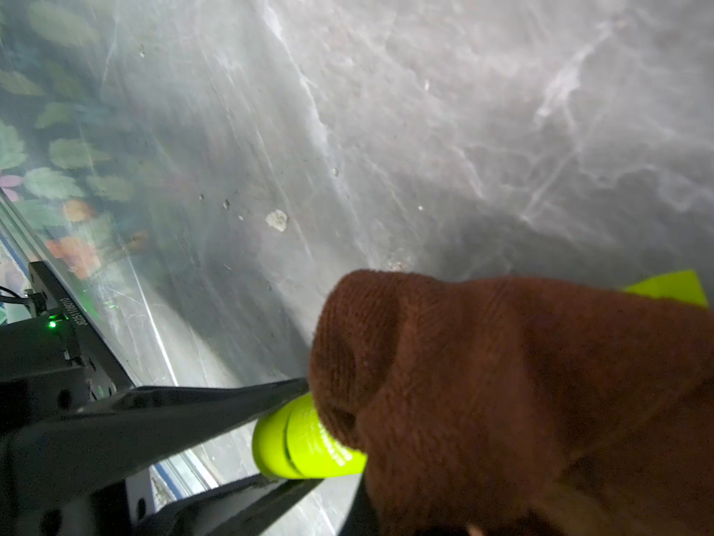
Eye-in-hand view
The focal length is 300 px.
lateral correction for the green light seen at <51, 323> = left
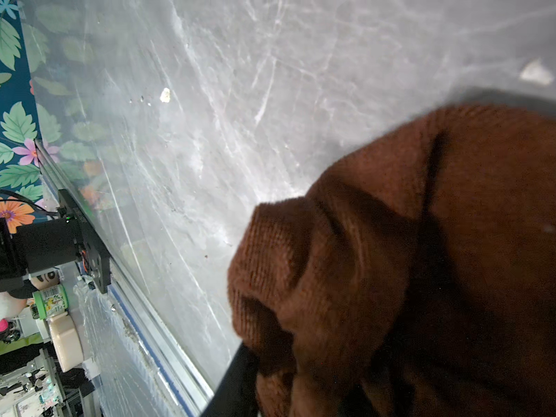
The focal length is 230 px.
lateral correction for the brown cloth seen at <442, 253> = right
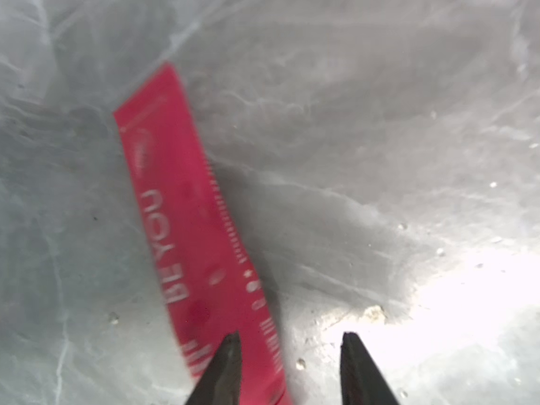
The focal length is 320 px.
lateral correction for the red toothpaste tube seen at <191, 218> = left
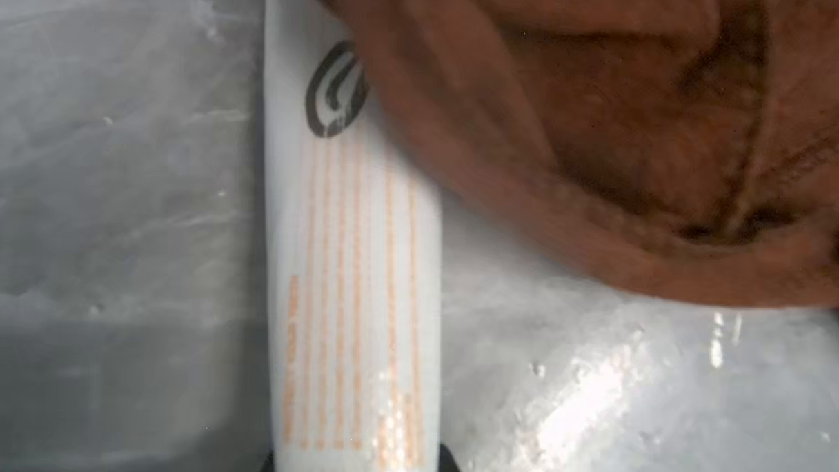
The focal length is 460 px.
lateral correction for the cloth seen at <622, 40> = right
